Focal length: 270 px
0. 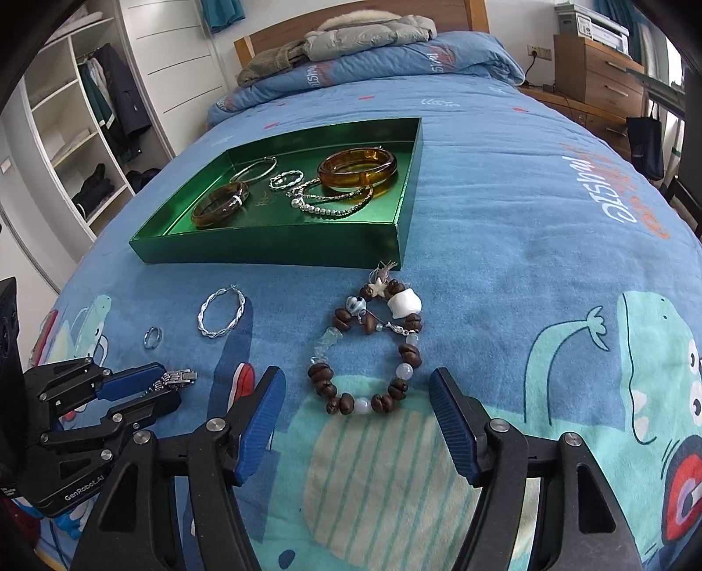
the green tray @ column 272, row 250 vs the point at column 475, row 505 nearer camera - The point at column 475, row 505.
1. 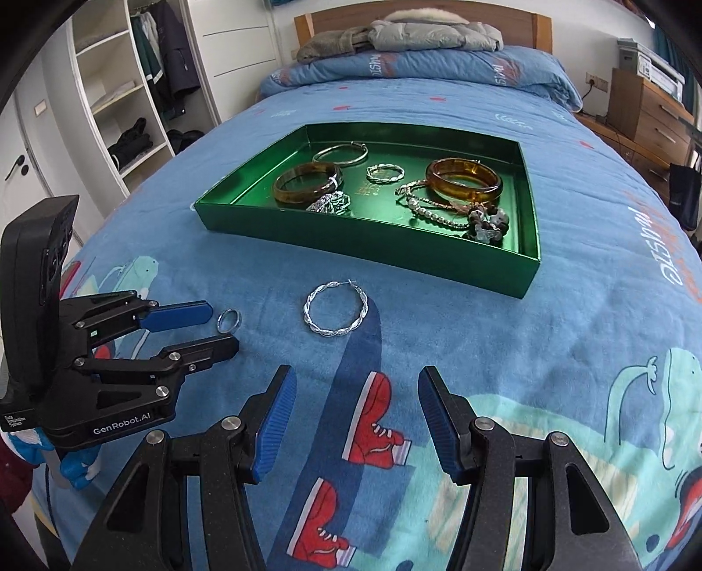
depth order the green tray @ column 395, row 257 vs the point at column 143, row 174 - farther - The point at column 143, row 174.
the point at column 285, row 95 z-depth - 34.9 in.
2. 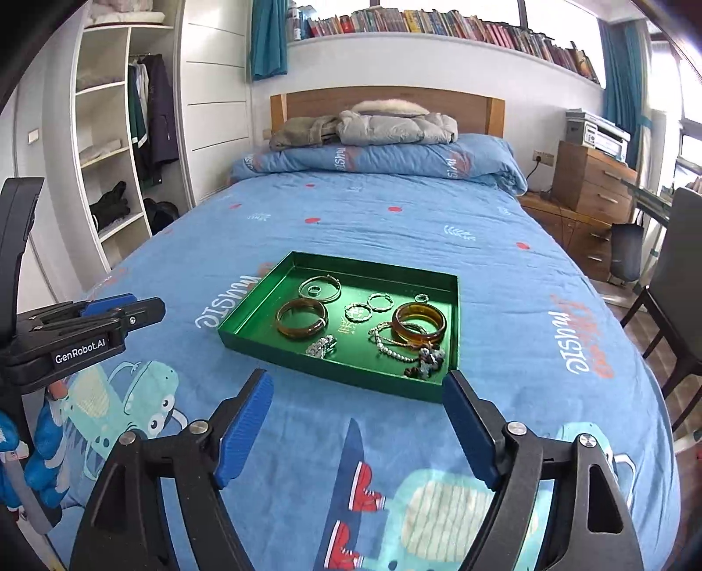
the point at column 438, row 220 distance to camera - 28.5 in.
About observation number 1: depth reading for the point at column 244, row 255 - 8.5 in.
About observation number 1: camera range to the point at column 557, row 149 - 12.5 in.
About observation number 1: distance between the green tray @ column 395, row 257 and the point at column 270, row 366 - 4.2 in.
